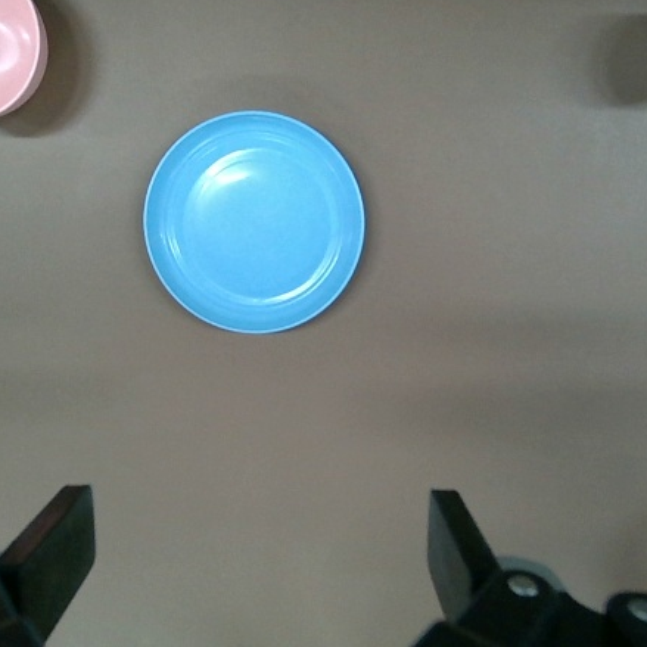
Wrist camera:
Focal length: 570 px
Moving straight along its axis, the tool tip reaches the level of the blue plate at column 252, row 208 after 37.8 cm.
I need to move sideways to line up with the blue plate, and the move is 3.3 cm to the left.
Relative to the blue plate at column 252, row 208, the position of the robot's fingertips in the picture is lower.
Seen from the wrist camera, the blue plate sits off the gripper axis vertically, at 9.7 cm up.
